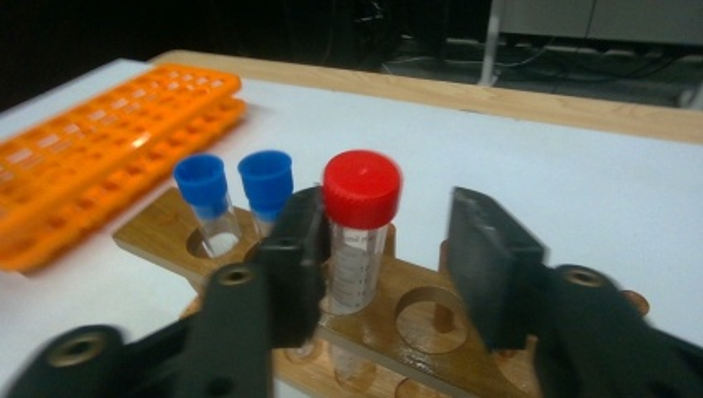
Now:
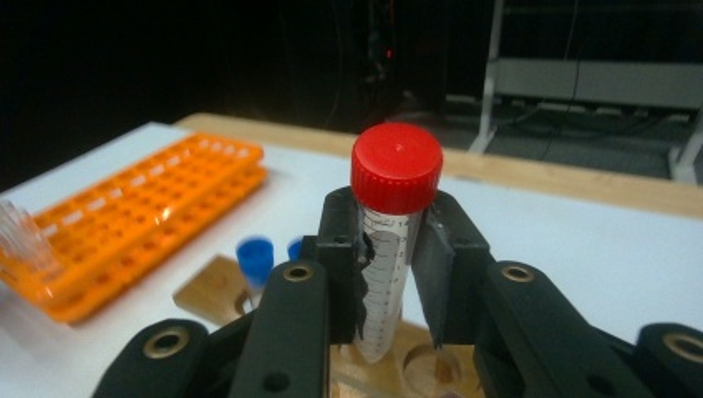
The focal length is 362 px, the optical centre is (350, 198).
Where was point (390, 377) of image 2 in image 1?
[378, 329]
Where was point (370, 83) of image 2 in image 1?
[366, 24]
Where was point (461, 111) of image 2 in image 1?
[462, 56]
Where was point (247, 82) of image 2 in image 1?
[234, 22]
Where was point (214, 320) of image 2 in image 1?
[161, 263]
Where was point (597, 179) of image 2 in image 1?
[618, 111]
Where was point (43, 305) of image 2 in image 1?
out of view
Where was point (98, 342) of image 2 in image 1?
[55, 292]
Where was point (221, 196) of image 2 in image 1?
[194, 132]
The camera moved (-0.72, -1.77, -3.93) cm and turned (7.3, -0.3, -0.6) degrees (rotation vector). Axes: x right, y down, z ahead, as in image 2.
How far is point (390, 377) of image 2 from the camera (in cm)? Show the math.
Same point in image 1: (378, 329)
Lens distortion: small
Without the rotation = (378, 329) rotated by (-7.3, 0.3, 0.6) degrees = (380, 384)
Parallax in x = 380 − 390 = -10 px
Pixels from centre = 380 − 350 = 30 px
Depth = (focal length × move right − pixels from centre × move ahead) ÷ parallax = (362 × (-0.72) − 30 × (-3.93)) ÷ (-10) = (-260.64 − (-117.9)) ÷ (-10) = -142.74 ÷ (-10) = 14.3 cm
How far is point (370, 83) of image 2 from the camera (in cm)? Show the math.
Same point in image 1: (366, 24)
Lens distortion: small
Without the rotation = (366, 24) rotated by (-7.3, 0.3, 0.6) degrees = (369, 78)
Parallax in y = 78 − 83 = -5 px, too small to triangulate
Depth by eye ≈ 188.1 cm
